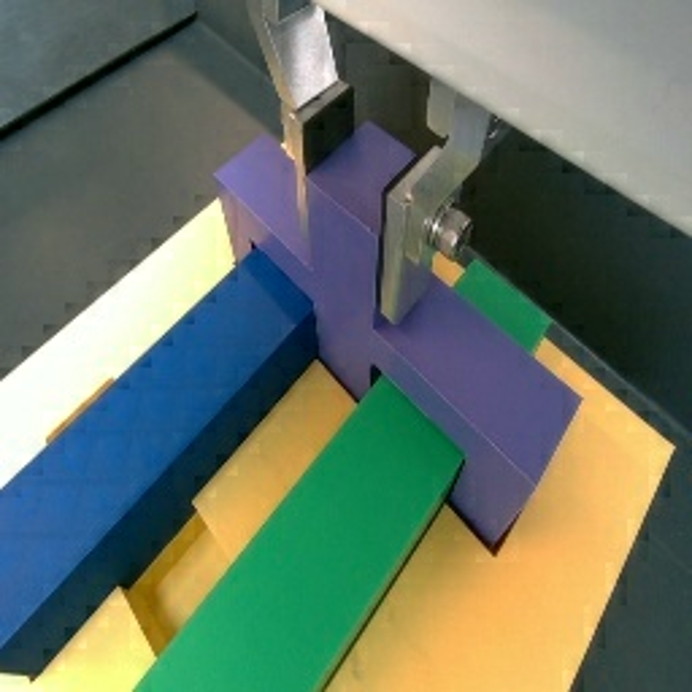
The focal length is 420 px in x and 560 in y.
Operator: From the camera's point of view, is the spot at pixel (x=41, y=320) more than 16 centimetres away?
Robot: yes
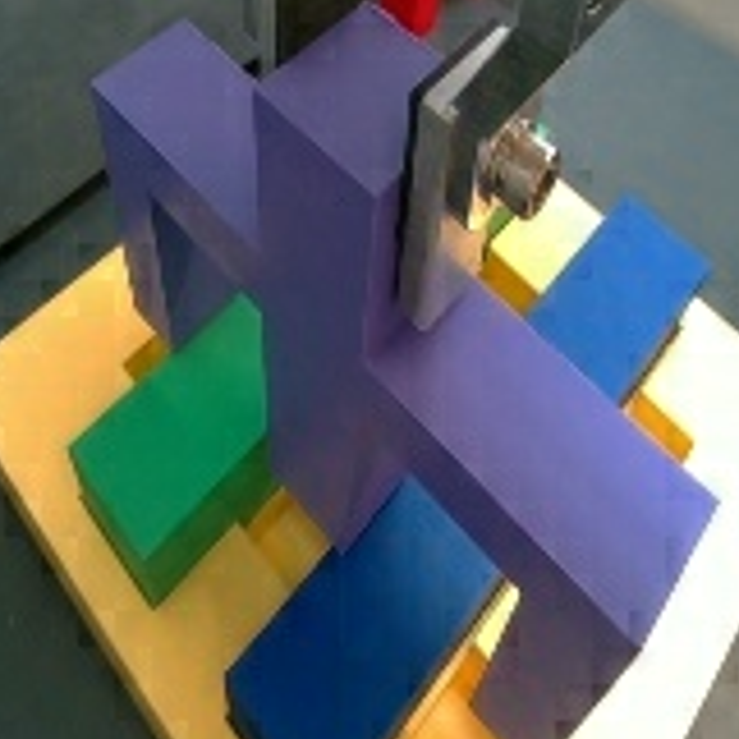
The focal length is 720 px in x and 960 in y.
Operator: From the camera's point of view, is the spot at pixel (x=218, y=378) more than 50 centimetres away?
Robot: no
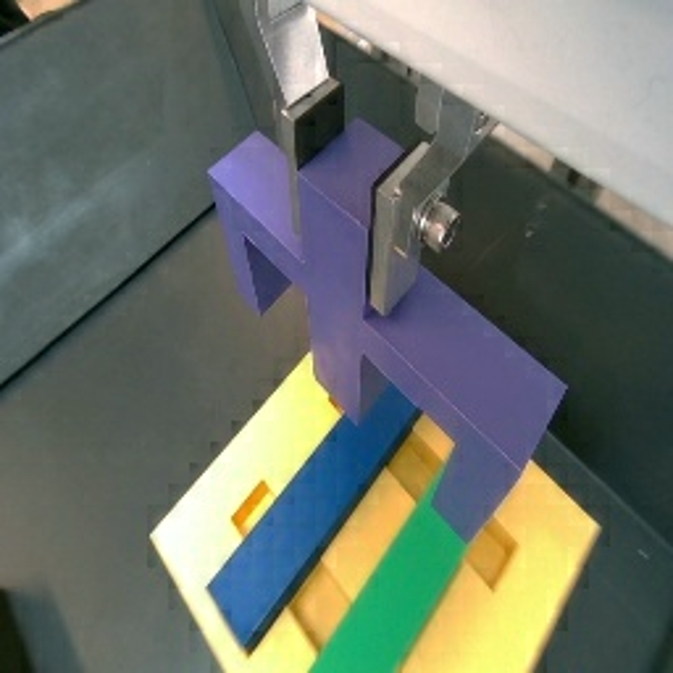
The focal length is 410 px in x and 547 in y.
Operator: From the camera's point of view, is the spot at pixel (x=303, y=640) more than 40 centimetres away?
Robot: no
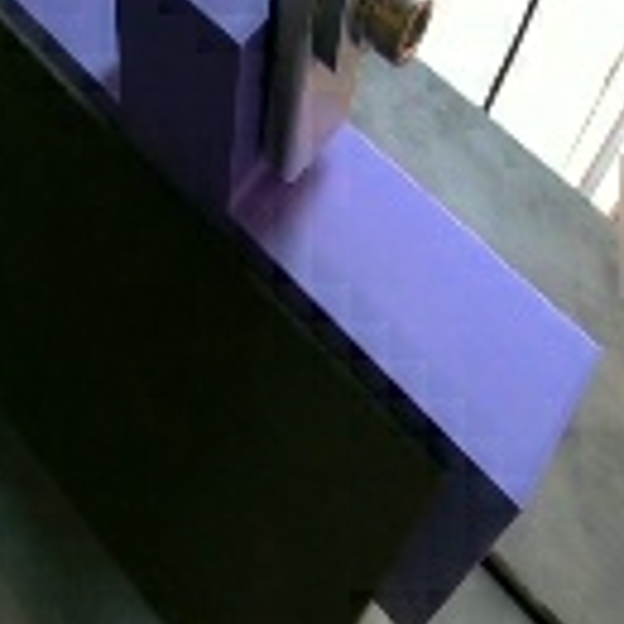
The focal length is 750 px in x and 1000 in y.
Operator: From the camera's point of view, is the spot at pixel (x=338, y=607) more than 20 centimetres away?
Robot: no
